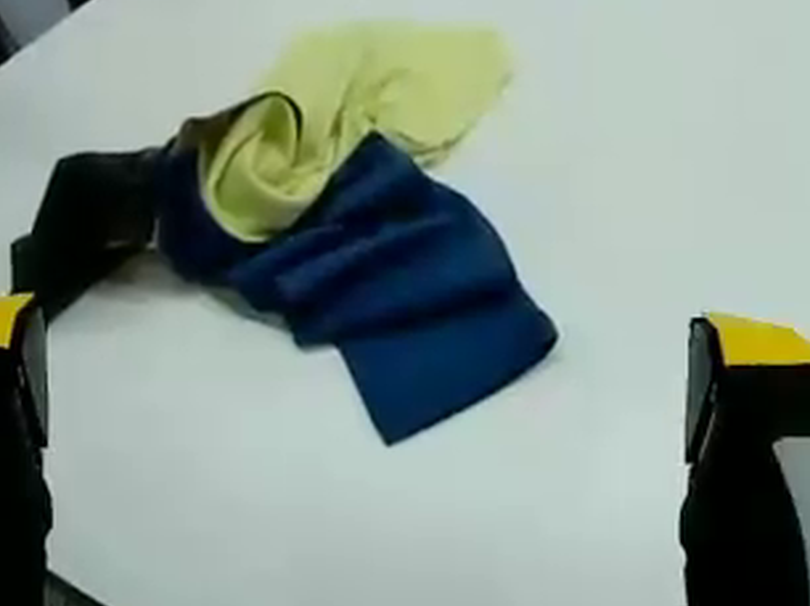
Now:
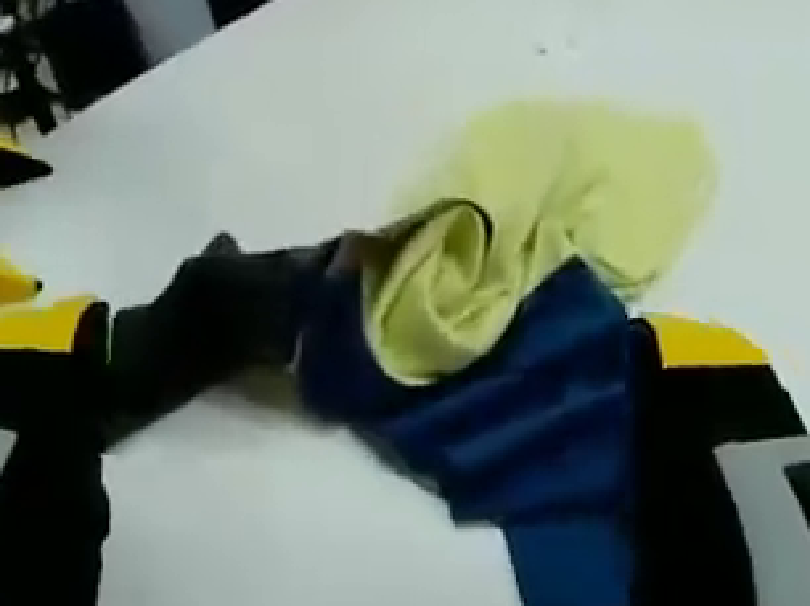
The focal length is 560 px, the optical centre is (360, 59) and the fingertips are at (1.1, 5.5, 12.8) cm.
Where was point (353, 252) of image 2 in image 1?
[190, 136]
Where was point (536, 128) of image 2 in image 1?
[338, 42]
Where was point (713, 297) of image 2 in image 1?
[506, 159]
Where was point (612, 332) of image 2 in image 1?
[411, 183]
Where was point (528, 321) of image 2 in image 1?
[340, 184]
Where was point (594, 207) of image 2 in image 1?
[392, 98]
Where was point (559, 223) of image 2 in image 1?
[360, 111]
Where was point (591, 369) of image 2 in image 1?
[396, 213]
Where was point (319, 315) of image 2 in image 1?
[169, 199]
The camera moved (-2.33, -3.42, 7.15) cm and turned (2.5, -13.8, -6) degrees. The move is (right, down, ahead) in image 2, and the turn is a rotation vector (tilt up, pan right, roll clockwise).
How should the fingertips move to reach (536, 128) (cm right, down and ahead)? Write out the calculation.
Same point in image 1: (338, 42)
Lens distortion: too large to triangulate
Estimated depth ~ 33.3 cm
Right of the camera ~ 10.9 cm
Down from the camera ~ 4.3 cm
From the fingertips = (right, down, depth) - fingertips = (10.9, 4.3, 33.3) - (1.1, 5.5, 12.8) = (9.8, -1.2, 20.5) cm
Would closing now pinch that exact spot? no
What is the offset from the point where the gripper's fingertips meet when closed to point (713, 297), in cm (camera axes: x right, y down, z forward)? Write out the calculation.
Same point in image 1: (506, 159)
Lens distortion: too large to triangulate
Estimated depth ~ 22.8 cm
Right of the camera ~ 18.2 cm
Down from the camera ~ 12.3 cm
From the fingertips = (right, down, depth) - fingertips = (18.2, 12.3, 22.8) - (1.1, 5.5, 12.8) = (17.1, 6.8, 10.0) cm
Would closing now pinch that exact spot? no
